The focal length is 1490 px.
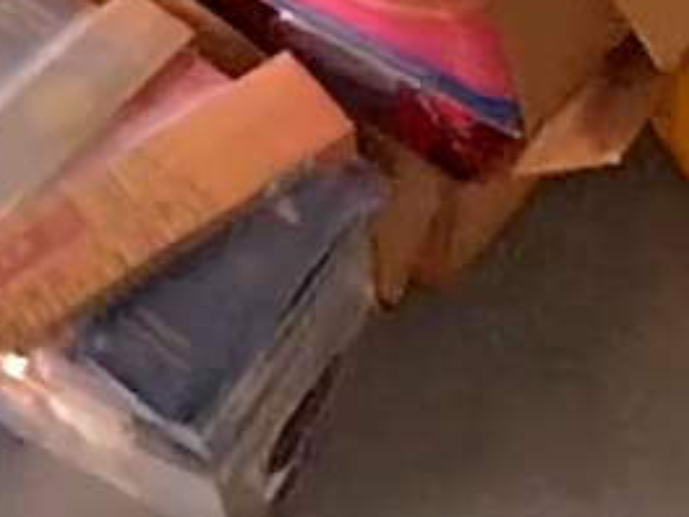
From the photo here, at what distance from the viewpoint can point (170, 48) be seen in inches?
48.37

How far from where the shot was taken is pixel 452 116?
4.116 ft

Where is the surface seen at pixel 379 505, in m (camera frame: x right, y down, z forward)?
(0.031, 0.216, 1.309)

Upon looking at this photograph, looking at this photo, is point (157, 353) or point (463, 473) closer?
point (157, 353)

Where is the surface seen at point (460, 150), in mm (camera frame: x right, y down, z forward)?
(100, -93, 1272)

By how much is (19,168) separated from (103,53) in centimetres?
12.3

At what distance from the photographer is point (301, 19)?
51.04 inches

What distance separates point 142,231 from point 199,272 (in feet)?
0.181

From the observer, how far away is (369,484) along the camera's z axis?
131.0 centimetres

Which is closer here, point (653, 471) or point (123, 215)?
point (123, 215)

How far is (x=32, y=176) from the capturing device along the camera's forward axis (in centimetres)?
118.2

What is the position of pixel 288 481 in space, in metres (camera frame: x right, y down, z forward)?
(-0.049, 0.195, 1.308)

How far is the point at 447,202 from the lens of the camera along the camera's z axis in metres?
1.288

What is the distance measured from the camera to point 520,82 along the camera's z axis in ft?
3.408

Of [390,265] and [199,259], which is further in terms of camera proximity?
[390,265]

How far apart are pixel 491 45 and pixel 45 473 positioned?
54.4 cm

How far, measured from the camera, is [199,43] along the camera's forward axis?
4.037 feet

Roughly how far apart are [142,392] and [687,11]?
50.7 cm

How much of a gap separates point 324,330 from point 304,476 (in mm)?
134

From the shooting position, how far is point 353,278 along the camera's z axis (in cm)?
128.4

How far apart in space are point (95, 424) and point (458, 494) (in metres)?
0.320
